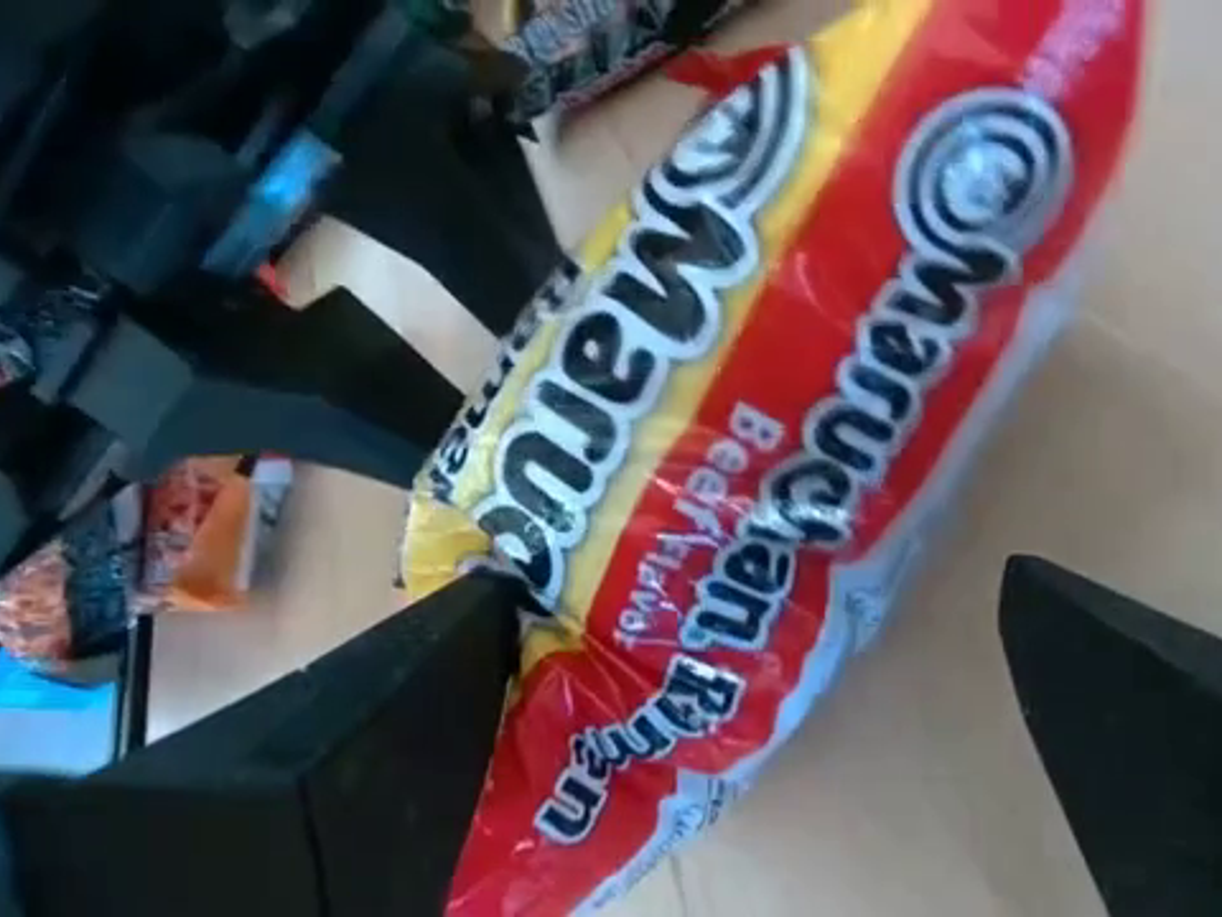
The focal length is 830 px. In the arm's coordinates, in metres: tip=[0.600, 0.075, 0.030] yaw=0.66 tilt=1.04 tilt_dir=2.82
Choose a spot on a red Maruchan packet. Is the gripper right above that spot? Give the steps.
Red Maruchan packet: pixel (703, 459)
Going straight down, the gripper lands at: (759, 602)
Offset right in the image ≈ 0.012 m, after correcting for the viewing angle (in raw pixels, the point is left of the landing spot)
Offset up in the image ≈ 0.009 m
Image right, in the arm's axes = (cos(yaw), sin(yaw)) = (cos(0.66), sin(0.66)) = (0.790, 0.613)
Image up, in the arm's axes = (-sin(yaw), cos(yaw)) = (-0.613, 0.790)
Move = offset right × image right + offset up × image up = 0.012 × (0.790, 0.613) + 0.009 × (-0.613, 0.790) = (0.004, 0.014) m
Goal = tip + move = (0.600, 0.075) + (0.004, 0.014) = (0.604, 0.089) m
Distance to move = √(0.004² + 0.014²) = 0.015 m
Lined up (within 0.02 m)? 0.015 < 0.02, so yes
